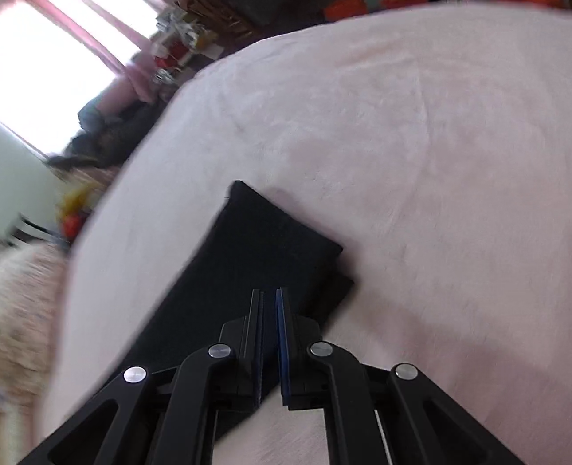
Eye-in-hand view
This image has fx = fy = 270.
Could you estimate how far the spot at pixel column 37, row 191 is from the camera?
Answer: approx. 1.530 m
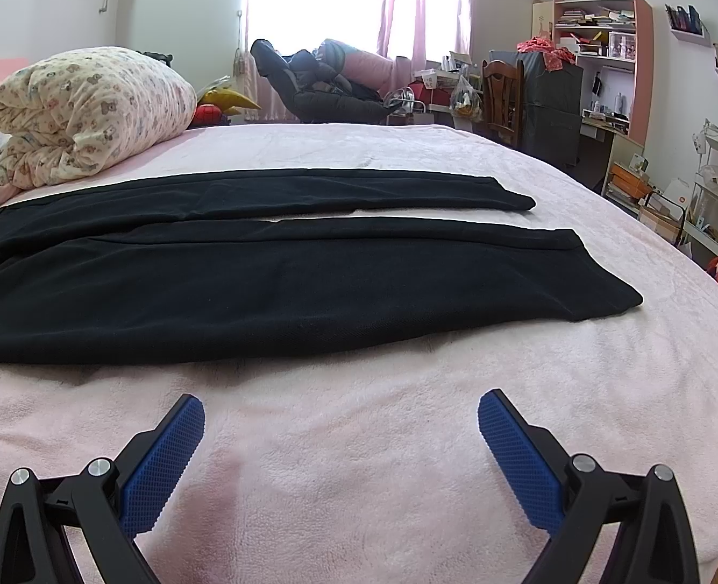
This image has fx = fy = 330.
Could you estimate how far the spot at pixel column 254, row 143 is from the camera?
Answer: approx. 0.700 m
